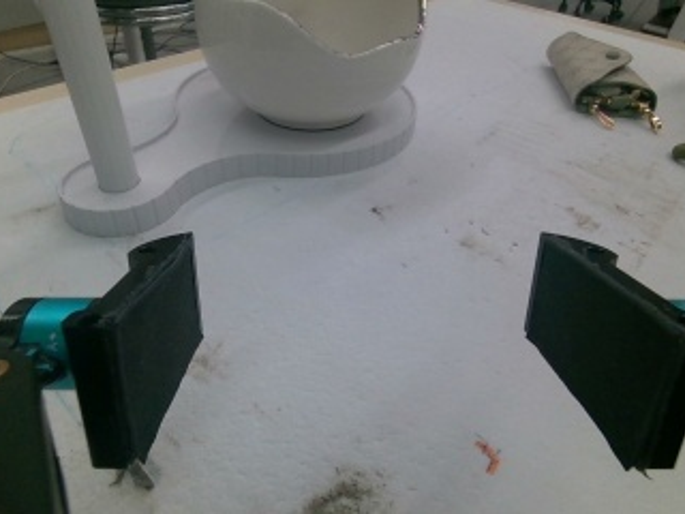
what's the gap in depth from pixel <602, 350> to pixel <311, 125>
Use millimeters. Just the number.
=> 193
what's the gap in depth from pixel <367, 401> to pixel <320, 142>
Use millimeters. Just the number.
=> 114
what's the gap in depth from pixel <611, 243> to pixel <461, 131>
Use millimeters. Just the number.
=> 87
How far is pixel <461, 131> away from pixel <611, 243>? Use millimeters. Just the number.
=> 133
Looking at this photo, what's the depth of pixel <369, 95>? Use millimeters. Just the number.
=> 266
